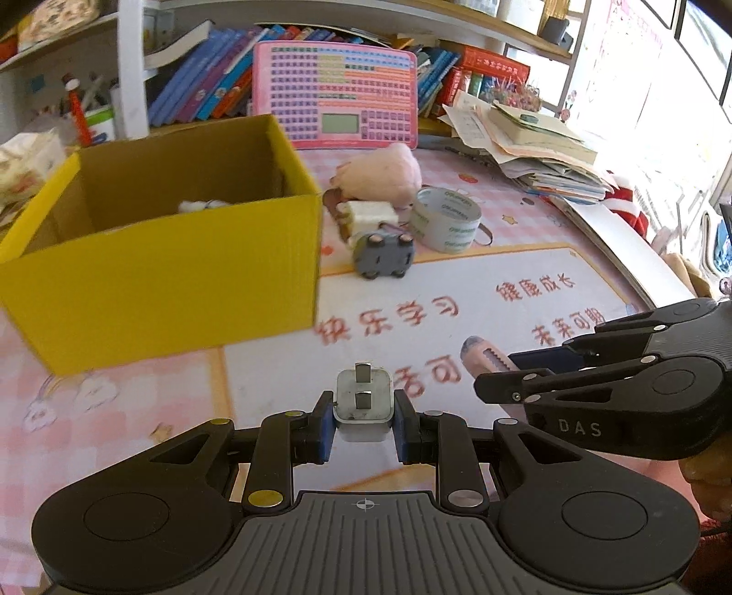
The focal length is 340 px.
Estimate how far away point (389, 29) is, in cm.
60.9
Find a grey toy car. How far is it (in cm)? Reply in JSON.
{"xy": [383, 254], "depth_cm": 31.1}
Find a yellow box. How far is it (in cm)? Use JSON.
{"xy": [160, 270], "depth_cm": 17.8}
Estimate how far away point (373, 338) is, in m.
0.277
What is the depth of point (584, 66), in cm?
54.7
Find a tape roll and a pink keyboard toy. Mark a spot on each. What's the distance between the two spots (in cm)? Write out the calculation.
Tape roll: at (446, 219), depth ≈ 34.9 cm
Pink keyboard toy: at (333, 105), depth ≈ 53.2 cm
Difference across the image ≈ 31.2 cm
Depth difference = 53.2 - 34.9 = 18.3 cm
Total distance = √(difference across the image² + depth difference²) = √(31.2² + 18.3²) = 36.2 cm
